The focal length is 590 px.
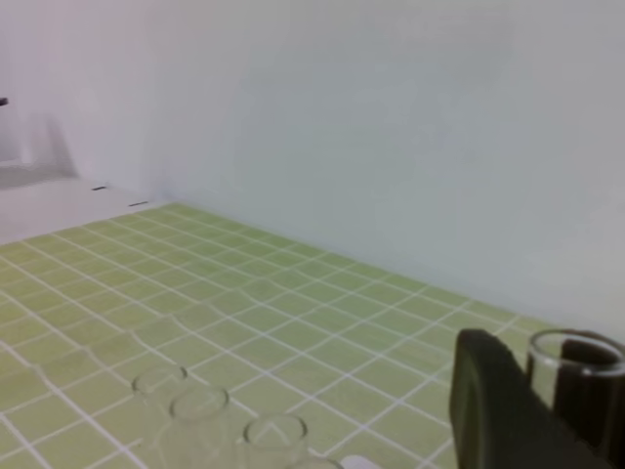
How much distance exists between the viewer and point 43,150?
1231mm

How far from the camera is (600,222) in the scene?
0.483 metres

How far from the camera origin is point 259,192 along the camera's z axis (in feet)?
2.536

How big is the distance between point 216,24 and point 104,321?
41.3 cm

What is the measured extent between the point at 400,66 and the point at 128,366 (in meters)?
0.369

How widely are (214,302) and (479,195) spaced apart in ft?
0.878

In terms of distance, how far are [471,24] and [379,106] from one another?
121 mm

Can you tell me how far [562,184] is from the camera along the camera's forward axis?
49.6cm

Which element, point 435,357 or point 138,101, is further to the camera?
point 138,101

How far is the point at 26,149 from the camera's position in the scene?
50.78 inches

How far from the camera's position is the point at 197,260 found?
675mm

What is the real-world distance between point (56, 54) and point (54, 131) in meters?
0.157

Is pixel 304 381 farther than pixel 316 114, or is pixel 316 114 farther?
pixel 316 114

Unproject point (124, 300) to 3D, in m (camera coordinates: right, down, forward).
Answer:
(-0.171, 0.047, 0.574)

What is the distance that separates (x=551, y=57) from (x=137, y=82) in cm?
63.5

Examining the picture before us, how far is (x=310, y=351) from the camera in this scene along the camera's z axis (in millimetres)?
478

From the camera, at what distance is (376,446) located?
368mm

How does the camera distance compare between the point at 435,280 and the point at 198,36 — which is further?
the point at 198,36

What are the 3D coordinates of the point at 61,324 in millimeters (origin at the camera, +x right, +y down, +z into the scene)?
(-212, 65, 526)

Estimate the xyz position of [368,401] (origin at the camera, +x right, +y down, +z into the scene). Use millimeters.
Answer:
(46, 104, 413)

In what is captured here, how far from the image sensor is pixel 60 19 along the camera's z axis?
1038 millimetres

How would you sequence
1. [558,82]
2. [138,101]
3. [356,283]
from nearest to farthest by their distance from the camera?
[558,82]
[356,283]
[138,101]

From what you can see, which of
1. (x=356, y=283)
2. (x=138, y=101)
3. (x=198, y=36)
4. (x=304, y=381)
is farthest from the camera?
(x=138, y=101)
